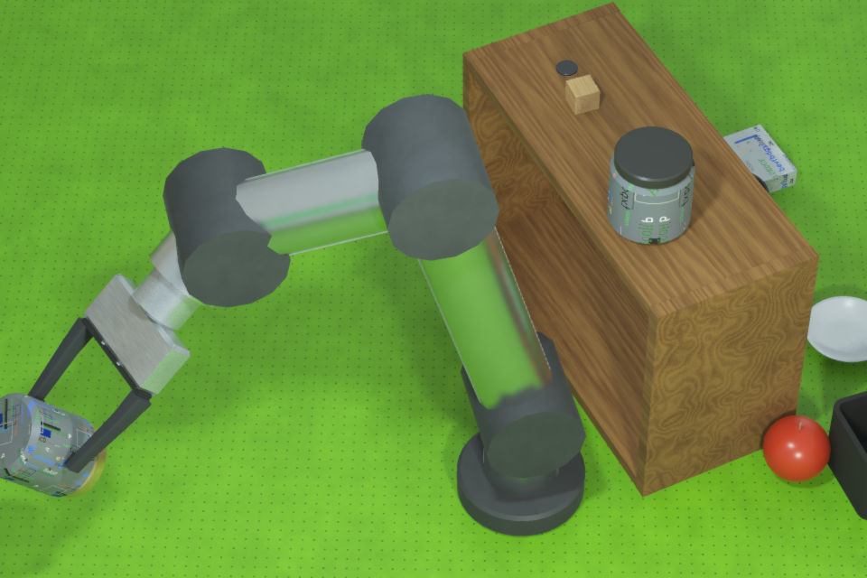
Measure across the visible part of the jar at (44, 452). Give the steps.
Actual span ~ 8.6 cm
Edges: (32, 489), (60, 408)
Span in pixels = sqrt((60 - 32)**2 + (489 - 408)**2) = 86 px
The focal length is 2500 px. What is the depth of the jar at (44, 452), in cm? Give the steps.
Depth = focal length * actual span / span in pixels = 2500 * 8.6 / 86 = 250.0 cm
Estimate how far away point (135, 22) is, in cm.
331.0
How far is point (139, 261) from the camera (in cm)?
302.0
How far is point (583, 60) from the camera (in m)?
2.810
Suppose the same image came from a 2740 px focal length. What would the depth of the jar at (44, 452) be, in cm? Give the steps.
Depth = focal length * actual span / span in pixels = 2740 * 8.6 / 86 = 274.0 cm
